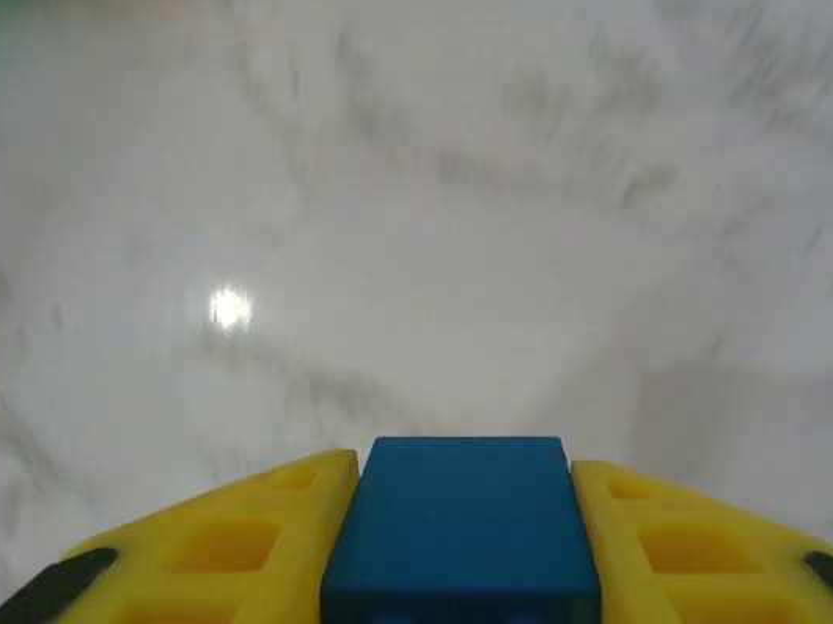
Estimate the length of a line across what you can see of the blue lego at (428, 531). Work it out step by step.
Real size ≈ 3.1 cm
Opposite edges: (341, 531), (583, 531)
Size in the image = 583 - 341 = 242 px
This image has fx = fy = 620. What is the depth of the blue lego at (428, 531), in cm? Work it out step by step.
Depth = focal length · real size / size in the image = 620 · 3.1 / 242 = 7.9 cm
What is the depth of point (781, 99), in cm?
17.8
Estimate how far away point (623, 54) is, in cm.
18.7
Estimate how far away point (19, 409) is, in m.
0.21
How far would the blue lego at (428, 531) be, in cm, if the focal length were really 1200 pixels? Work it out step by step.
Depth = focal length · real size / size in the image = 1200 · 3.1 / 242 = 15.4 cm
